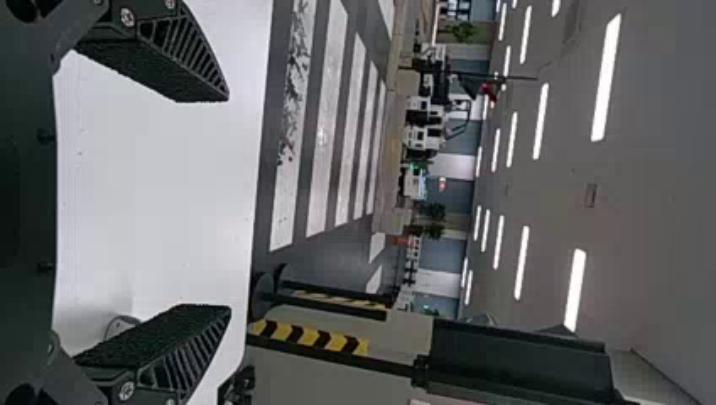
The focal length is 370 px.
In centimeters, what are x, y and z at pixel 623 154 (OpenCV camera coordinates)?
(230.7, -41.3, 322.5)

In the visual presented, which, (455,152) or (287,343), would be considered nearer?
(287,343)

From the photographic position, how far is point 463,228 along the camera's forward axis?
513.99 inches

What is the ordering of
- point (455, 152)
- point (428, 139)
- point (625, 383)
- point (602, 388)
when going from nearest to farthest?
1. point (602, 388)
2. point (625, 383)
3. point (428, 139)
4. point (455, 152)

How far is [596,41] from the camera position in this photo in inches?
164.23

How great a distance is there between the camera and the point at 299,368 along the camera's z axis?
244.4 centimetres

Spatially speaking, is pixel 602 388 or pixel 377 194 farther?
pixel 377 194

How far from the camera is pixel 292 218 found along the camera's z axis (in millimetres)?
2984

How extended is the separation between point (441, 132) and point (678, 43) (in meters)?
7.37

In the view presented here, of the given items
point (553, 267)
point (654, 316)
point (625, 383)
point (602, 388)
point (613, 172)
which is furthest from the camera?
point (553, 267)

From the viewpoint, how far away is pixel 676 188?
248.0 cm

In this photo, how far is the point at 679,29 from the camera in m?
2.68

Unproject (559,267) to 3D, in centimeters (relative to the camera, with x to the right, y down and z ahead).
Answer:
(237.5, 80.8, 442.1)

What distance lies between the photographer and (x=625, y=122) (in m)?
3.27

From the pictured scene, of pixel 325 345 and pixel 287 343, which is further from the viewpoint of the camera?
pixel 325 345

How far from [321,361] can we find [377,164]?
14.762 feet

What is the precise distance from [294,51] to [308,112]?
53.3 cm

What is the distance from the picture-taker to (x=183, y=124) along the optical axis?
52.3cm

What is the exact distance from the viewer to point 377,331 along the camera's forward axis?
2635mm

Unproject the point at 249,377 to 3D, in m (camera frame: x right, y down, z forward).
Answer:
(-0.748, 1.153, 2.381)

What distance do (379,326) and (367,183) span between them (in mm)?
3328

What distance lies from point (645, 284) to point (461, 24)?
13.26 m

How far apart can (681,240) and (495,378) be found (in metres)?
1.82
